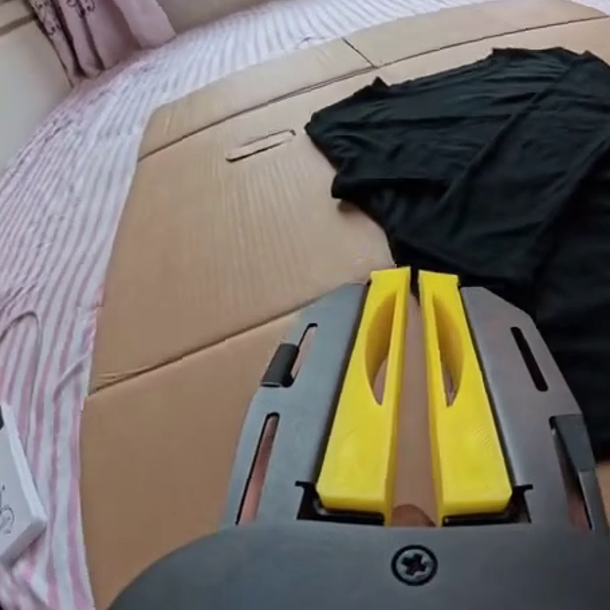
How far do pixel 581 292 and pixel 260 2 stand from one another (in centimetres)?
282.6

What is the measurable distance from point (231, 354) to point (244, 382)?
4.6 cm

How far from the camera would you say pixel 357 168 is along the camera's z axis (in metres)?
0.584

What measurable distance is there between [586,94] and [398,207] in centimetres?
50.1

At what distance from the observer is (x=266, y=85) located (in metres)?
0.993

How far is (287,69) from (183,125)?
1.177 feet

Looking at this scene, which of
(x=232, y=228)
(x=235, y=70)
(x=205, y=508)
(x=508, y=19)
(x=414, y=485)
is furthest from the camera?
(x=235, y=70)

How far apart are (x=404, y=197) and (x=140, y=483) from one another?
0.508 meters

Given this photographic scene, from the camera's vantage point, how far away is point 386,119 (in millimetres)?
653

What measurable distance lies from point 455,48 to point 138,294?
3.198 ft

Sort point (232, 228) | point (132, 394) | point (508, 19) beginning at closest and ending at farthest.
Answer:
point (132, 394) < point (232, 228) < point (508, 19)

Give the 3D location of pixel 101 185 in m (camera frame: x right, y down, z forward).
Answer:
(-0.596, -0.318, 0.991)

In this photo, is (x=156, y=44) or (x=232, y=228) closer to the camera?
(x=232, y=228)

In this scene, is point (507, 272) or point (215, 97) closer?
point (507, 272)

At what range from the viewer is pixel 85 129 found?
1.420 meters

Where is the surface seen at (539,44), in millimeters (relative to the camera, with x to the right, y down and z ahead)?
(601, -714, 733)

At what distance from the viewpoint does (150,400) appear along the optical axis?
0.477 metres

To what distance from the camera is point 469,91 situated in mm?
651

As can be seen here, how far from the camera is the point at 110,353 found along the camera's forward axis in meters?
0.558

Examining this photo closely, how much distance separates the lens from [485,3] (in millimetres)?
1015

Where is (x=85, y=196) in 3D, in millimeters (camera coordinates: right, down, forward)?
(-651, -290, 997)

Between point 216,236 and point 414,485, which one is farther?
point 216,236

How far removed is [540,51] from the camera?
0.687 metres
